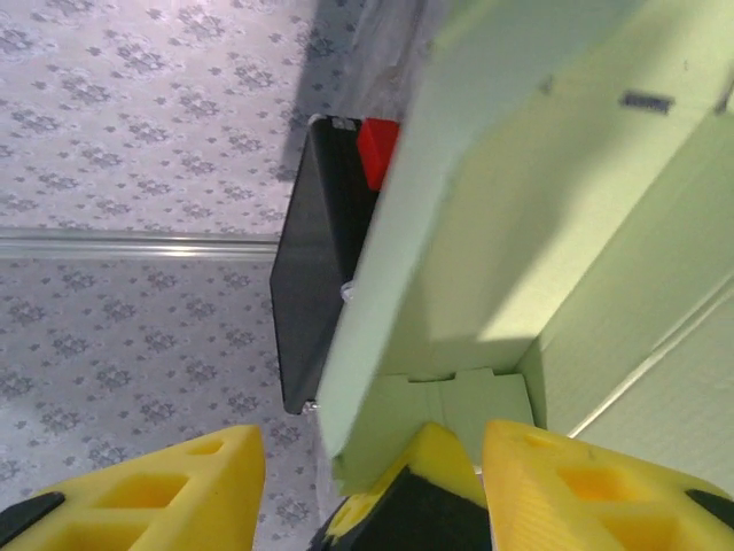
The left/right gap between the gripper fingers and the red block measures 0.9 centimetres to the right.
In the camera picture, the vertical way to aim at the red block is up.
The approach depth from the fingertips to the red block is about 32.7 centimetres.
